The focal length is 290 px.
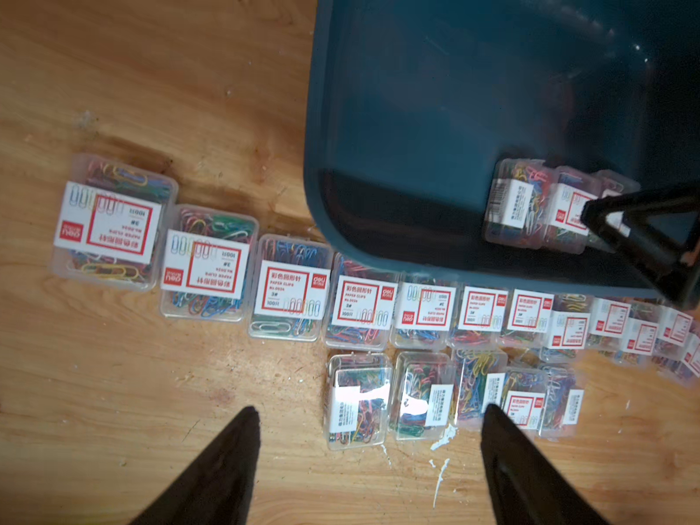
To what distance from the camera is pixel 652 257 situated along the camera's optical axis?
16.0 cm

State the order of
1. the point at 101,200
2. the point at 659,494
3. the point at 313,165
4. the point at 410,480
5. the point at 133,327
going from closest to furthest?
the point at 313,165, the point at 101,200, the point at 133,327, the point at 410,480, the point at 659,494

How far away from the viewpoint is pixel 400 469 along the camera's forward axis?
0.928ft

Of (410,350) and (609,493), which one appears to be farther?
(609,493)

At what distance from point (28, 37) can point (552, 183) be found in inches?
14.82

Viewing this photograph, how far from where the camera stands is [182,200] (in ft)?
0.69

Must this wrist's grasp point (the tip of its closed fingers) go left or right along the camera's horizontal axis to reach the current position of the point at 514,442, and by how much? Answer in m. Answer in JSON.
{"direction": "right", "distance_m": 0.036}

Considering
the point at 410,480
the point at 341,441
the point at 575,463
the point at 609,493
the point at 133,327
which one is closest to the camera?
the point at 133,327

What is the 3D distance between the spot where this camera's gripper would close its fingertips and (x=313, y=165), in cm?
11.5

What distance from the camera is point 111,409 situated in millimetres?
222

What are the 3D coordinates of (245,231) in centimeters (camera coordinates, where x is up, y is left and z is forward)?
(2.0, 7.0, 20.3)

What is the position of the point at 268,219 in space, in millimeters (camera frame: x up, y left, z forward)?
(30, 60, 225)

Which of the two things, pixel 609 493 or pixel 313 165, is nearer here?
pixel 313 165

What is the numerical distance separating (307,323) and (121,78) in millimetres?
190

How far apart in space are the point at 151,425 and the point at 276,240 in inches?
6.22

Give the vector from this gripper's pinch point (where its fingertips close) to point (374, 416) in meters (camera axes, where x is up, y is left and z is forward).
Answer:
(-0.069, -0.014, 0.145)

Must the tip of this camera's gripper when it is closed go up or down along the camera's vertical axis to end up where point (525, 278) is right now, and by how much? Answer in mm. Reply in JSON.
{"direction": "up", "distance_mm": 37}

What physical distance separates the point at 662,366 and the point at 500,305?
27.7 cm

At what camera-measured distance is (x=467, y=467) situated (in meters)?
0.30

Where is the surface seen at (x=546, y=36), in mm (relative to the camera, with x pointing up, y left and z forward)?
(191, -178, 247)

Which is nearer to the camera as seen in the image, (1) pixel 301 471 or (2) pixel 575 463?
(1) pixel 301 471

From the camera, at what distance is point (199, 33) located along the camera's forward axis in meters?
0.20

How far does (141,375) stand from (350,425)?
155mm

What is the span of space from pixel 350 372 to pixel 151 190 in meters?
0.18

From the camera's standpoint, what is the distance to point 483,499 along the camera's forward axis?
0.31m

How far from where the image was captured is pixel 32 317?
0.668ft

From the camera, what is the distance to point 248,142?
214 millimetres
